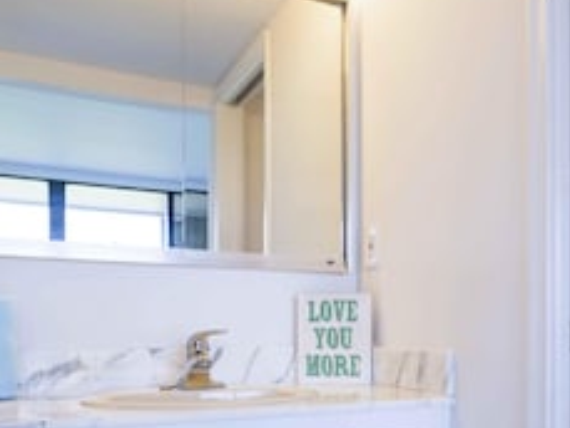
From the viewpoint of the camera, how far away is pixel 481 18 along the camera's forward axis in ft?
4.99

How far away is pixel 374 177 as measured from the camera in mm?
1976

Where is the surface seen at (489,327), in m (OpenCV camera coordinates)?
(0.44, 0.24, 1.40)

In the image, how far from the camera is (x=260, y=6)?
2.08m

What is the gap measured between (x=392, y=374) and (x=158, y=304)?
62 cm

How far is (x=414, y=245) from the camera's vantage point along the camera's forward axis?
1728 mm

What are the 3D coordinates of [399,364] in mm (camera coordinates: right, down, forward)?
(294, 388, 1716)

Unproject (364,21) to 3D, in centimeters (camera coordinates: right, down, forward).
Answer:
(25, -55, 211)

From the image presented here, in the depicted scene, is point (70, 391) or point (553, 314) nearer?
point (553, 314)

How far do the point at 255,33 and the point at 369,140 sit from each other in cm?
41

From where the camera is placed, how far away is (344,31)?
84.8 inches

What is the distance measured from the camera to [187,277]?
6.22 feet

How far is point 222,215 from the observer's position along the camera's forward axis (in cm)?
194

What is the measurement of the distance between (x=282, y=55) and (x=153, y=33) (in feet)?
1.08

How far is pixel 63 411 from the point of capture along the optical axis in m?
1.42

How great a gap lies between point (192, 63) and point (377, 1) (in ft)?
1.75

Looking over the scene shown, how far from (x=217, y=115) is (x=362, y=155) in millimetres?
405

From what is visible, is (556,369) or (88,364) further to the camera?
(88,364)

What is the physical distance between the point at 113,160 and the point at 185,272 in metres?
0.32

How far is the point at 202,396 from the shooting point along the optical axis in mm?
1665
